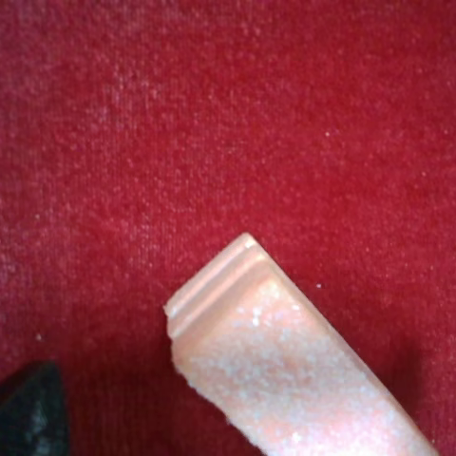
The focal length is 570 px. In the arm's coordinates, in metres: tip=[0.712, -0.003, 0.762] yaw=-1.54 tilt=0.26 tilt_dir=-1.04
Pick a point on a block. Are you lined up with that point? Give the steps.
Block: at (265, 352)
Spot straight below the gripper: (303, 378)
Gap right in the picture: about -0.009 m
Gap up in the picture: about 0.008 m
Picture right, in the arm's axes = (cos(yaw), sin(yaw)) = (cos(-1.54), sin(-1.54)) = (0.031, -1.000)
Picture up, in the arm's axes = (-sin(yaw), cos(yaw)) = (1.000, 0.031)
Move = gap right * picture right + gap up * picture up = -0.009 * (0.031, -1.000) + 0.008 * (1.000, 0.031) = (0.008, 0.009) m
New position = tip + move = (0.712, -0.003) + (0.008, 0.009) = (0.720, 0.006) m
Distance to move = sqrt(0.008^2 + 0.009^2) = 0.012 m
Lined up (within 0.02 m)? 0.012 < 0.02, so yes
